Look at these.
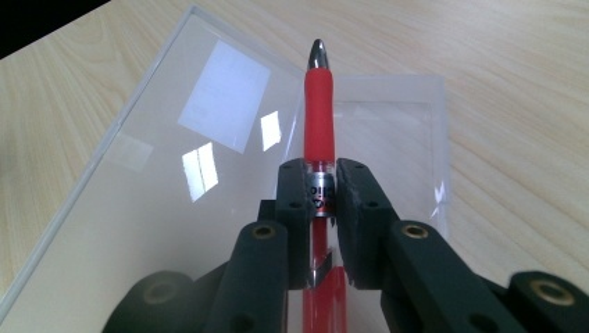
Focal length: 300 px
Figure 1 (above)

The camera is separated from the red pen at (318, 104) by 115 millimeters.
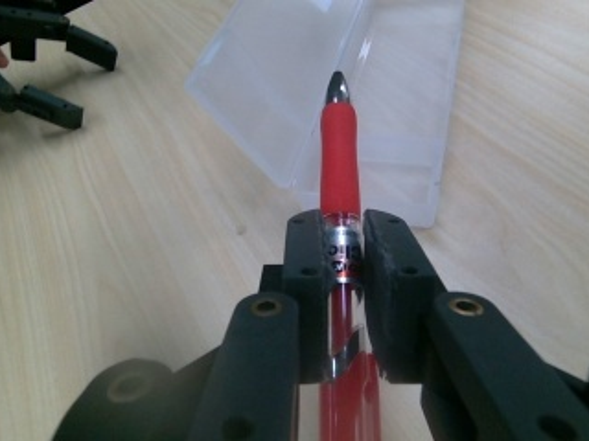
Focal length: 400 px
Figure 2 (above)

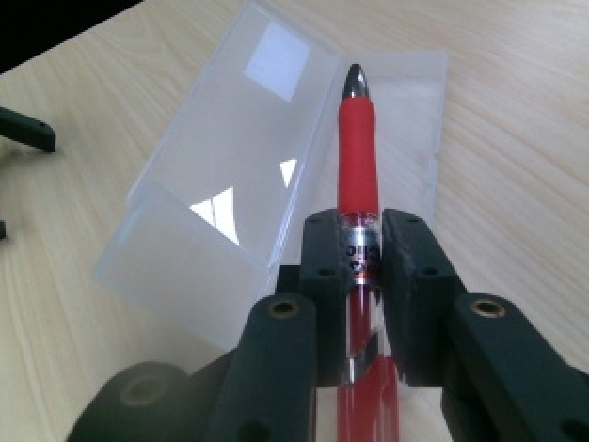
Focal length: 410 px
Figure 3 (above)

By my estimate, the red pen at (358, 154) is 111 millimeters from the camera.
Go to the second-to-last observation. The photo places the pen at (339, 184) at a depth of 106 millimeters.
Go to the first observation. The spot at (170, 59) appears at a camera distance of 137 millimeters.
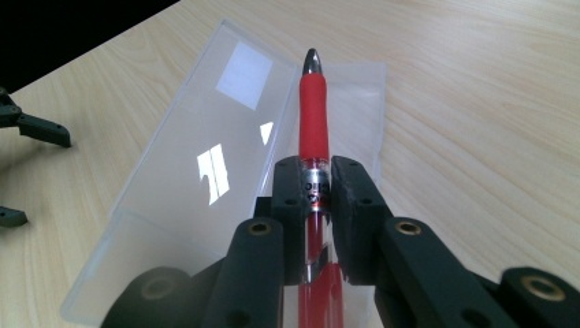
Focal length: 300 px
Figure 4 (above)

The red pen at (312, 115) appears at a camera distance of 112 millimeters.
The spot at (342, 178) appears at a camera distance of 89 millimeters.
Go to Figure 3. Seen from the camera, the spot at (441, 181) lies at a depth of 226 millimeters.
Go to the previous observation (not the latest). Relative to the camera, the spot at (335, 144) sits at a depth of 262 millimeters.
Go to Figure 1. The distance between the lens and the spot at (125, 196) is 109 millimeters.
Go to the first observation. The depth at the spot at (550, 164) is 142 millimeters.
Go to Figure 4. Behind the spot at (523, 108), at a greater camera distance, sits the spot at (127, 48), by 169 millimeters.
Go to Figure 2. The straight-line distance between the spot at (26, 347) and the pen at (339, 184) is 200 millimeters.
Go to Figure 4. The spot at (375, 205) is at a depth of 74 millimeters.
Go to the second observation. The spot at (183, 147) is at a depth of 277 millimeters.
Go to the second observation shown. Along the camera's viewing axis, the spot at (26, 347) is 212 millimeters out.
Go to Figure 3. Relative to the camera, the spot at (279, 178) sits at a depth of 236 millimeters.
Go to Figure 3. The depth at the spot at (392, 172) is 238 millimeters.
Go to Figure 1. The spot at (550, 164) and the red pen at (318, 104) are 118 millimeters apart.
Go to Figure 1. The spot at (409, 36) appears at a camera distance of 207 millimeters.
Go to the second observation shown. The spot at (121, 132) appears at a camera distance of 304 millimeters.
